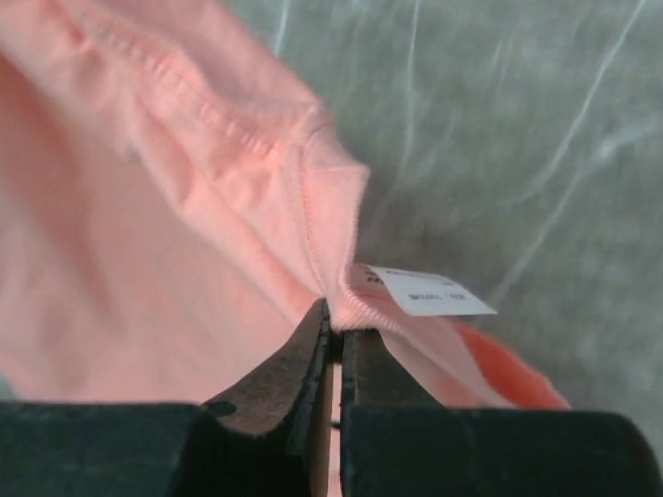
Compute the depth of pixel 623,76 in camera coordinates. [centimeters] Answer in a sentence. From where the picture was taken, pixel 623,76 is about 35.7 cm away.
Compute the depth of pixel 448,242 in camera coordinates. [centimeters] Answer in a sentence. From where the picture was taken, pixel 448,242 is about 37.7 cm away.
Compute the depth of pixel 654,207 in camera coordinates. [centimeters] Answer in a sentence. From where the picture was taken, pixel 654,207 is about 34.6 cm away.
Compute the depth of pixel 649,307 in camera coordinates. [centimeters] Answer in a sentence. From where the picture was taken, pixel 649,307 is about 34.3 cm away.
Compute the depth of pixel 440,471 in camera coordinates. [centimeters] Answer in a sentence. From where the picture was taken, pixel 440,471 is about 3.1 cm away.
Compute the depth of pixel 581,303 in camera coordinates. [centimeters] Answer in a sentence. From where the picture was taken, pixel 581,303 is about 35.3 cm away.
